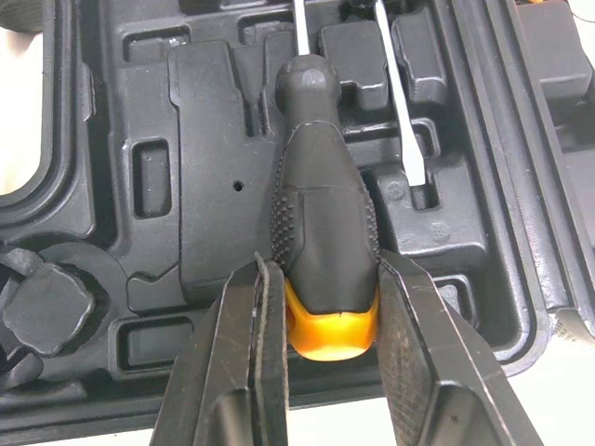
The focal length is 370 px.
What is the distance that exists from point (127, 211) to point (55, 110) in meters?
0.04

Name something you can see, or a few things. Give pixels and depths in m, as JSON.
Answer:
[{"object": "black-handled screwdriver", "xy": [321, 215], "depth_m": 0.088}]

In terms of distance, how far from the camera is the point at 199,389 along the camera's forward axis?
0.06 meters

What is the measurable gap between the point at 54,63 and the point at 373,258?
12.6 centimetres

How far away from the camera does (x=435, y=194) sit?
0.388 feet

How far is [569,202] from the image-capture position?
0.341 ft

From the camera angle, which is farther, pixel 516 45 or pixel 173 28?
pixel 173 28

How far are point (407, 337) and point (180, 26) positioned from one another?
14.8 cm

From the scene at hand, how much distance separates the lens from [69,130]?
0.402 feet

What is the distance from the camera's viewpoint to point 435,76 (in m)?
0.13

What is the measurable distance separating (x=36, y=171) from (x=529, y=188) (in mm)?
152

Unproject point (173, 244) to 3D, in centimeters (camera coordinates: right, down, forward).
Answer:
(-4.2, 0.7, 12.5)

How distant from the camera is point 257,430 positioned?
5.6 cm

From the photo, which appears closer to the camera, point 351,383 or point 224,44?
point 351,383

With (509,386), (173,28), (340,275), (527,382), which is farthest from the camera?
(173,28)

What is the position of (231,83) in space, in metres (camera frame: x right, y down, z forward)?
(-0.024, -0.052, 0.133)

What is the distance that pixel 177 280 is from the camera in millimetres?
119

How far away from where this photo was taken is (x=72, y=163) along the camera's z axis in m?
0.12
